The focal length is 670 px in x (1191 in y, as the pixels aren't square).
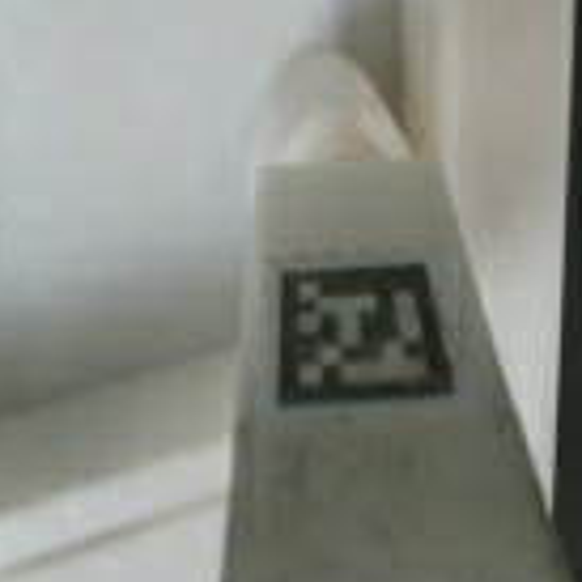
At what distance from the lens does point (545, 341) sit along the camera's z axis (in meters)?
0.14

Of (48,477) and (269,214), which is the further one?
(48,477)

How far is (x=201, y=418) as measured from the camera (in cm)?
14.4

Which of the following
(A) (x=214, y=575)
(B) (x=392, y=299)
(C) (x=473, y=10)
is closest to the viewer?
(B) (x=392, y=299)

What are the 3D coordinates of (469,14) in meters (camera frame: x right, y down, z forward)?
(0.033, -0.028, 0.123)

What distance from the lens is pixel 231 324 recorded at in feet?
0.52

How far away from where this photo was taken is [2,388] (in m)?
0.16

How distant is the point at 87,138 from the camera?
14.6 centimetres

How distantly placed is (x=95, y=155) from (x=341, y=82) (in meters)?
0.05

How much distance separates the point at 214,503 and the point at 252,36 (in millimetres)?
56

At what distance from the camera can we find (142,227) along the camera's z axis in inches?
5.96

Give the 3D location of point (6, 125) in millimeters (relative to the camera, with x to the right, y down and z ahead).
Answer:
(-58, -19, 144)

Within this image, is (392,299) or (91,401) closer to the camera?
(392,299)

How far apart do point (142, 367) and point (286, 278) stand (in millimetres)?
74

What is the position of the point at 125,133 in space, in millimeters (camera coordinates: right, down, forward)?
(-35, -19, 147)

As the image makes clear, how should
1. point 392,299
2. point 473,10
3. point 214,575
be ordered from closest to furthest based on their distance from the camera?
1. point 392,299
2. point 473,10
3. point 214,575

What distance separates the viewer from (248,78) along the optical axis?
5.78 inches

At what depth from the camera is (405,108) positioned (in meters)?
0.14

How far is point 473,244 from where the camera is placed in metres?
0.13

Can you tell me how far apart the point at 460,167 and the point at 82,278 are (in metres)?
0.08

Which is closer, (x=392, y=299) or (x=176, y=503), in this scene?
(x=392, y=299)

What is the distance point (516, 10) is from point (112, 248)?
0.292 ft

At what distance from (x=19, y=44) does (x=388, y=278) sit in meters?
0.09
